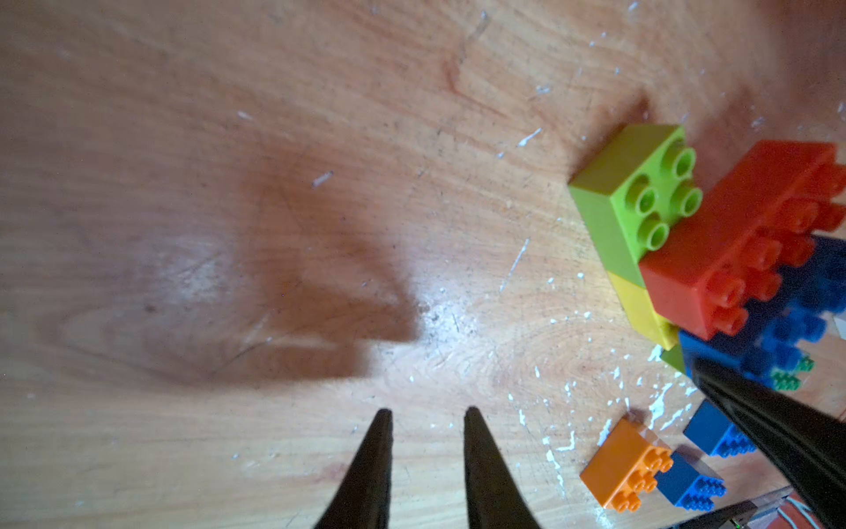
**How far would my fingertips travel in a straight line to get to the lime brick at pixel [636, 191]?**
About 99 mm.

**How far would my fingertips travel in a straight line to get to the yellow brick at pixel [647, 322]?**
About 115 mm.

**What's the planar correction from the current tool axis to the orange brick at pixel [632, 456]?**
Right by 124 mm; down by 93 mm.

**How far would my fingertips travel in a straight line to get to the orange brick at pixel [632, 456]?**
About 161 mm.

